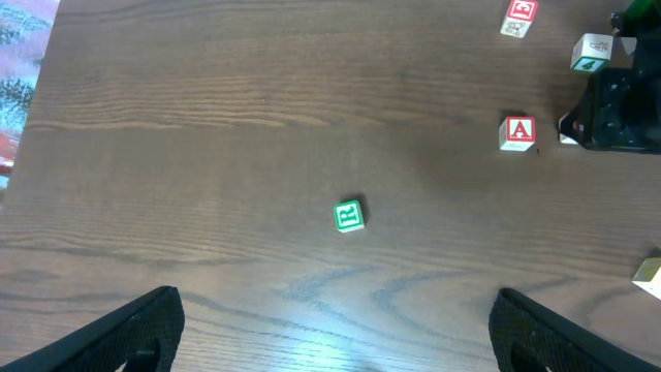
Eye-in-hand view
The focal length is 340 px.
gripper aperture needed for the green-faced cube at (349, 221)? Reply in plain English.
Approximately 3.0 cm.

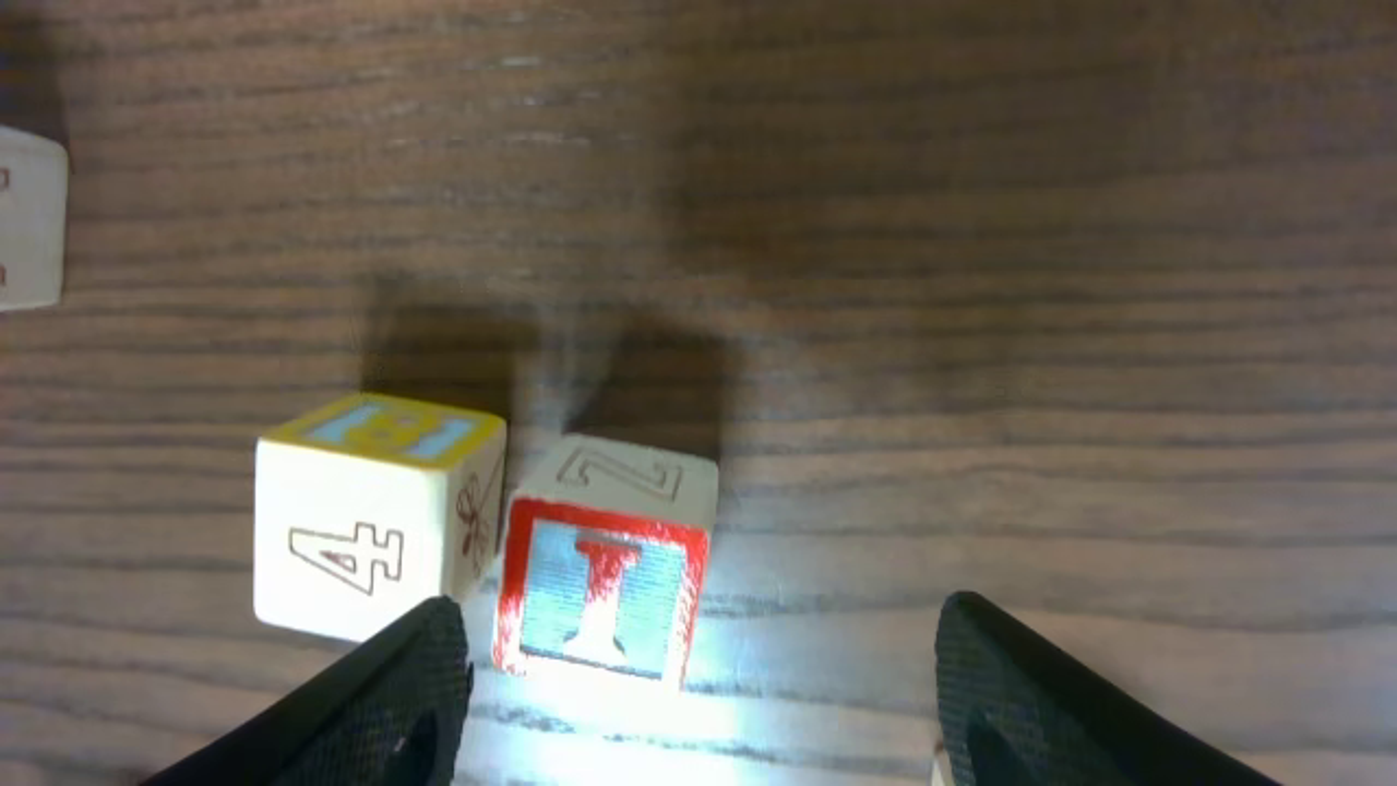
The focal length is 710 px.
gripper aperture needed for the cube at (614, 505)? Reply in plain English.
Approximately 3.0 cm.

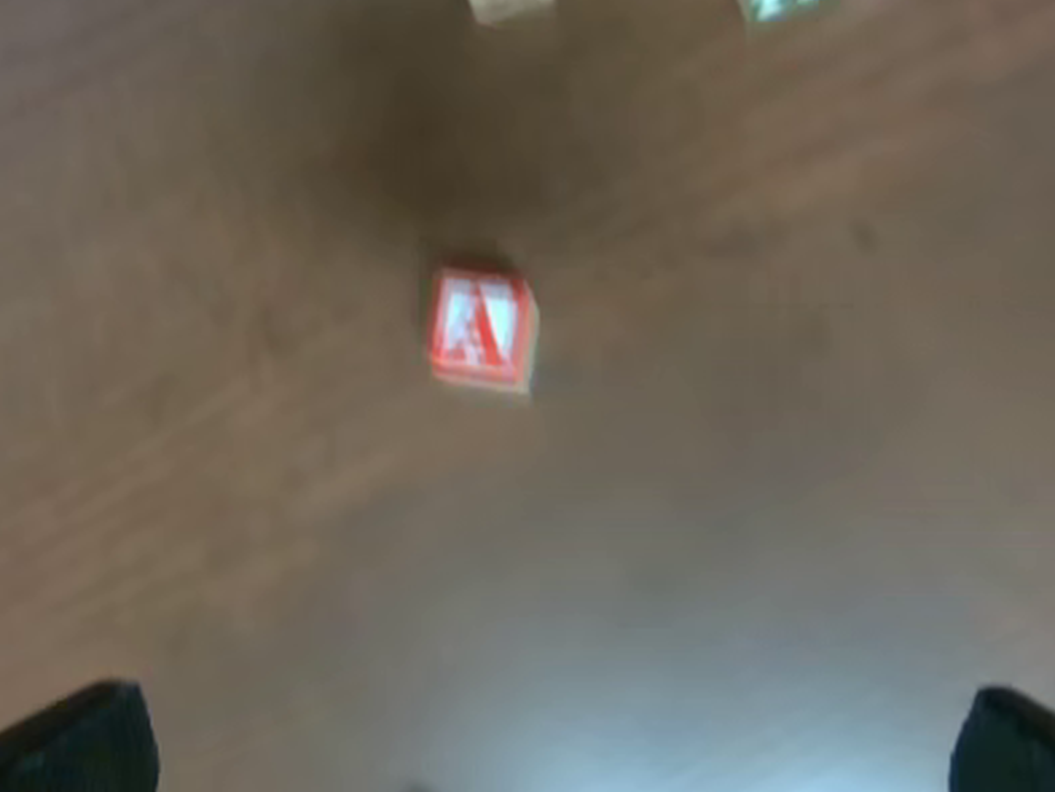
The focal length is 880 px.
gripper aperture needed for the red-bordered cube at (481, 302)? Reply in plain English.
Approximately 3.3 cm.

